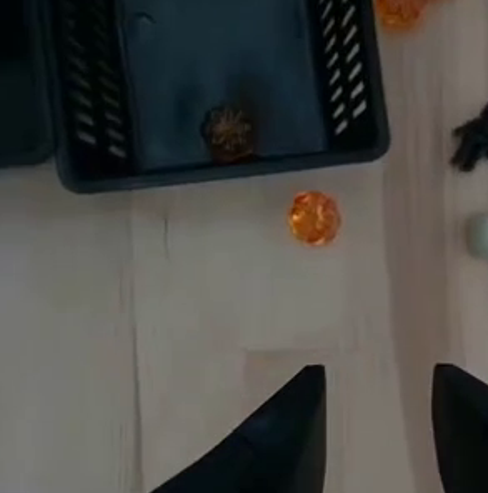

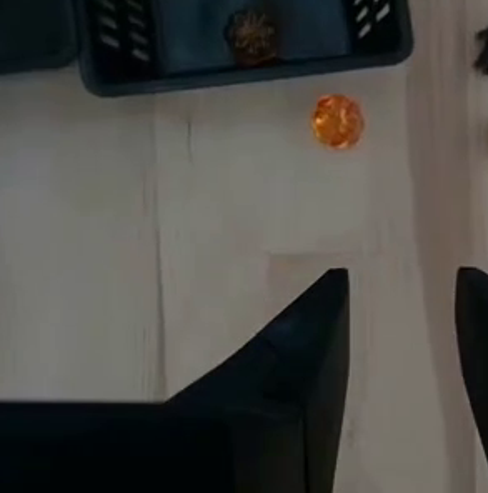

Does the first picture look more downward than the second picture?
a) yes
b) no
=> b)
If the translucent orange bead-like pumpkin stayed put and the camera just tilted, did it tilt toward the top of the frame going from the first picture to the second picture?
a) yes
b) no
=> b)
